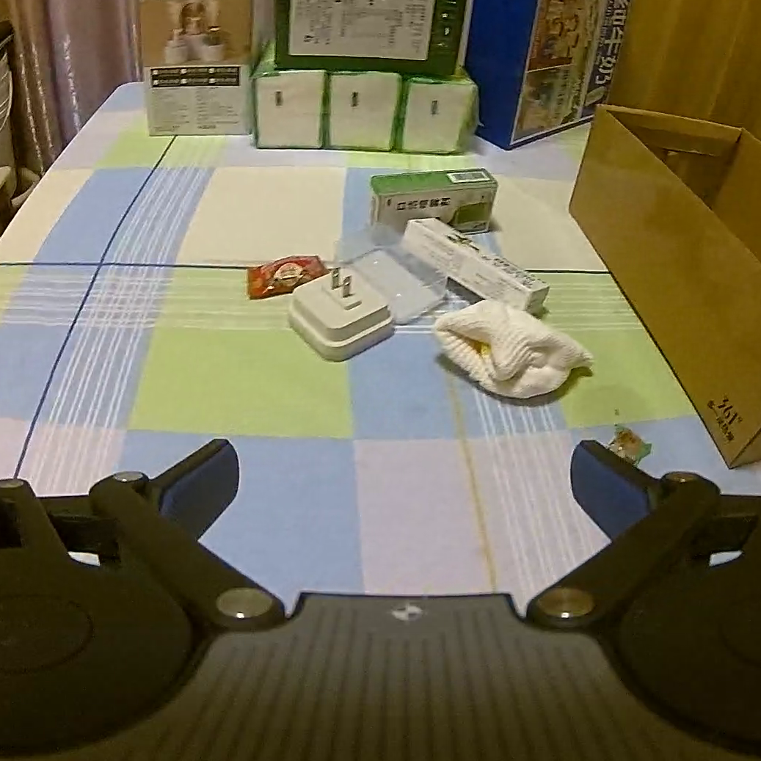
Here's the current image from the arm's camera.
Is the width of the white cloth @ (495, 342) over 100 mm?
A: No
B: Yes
A
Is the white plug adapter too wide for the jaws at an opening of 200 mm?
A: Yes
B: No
B
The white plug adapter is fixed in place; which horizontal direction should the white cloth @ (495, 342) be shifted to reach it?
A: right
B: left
B
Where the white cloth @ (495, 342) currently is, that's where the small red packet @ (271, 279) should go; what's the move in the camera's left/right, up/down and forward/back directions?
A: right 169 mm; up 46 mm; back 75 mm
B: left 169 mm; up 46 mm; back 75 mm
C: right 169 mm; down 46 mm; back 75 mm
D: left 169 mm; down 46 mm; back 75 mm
C
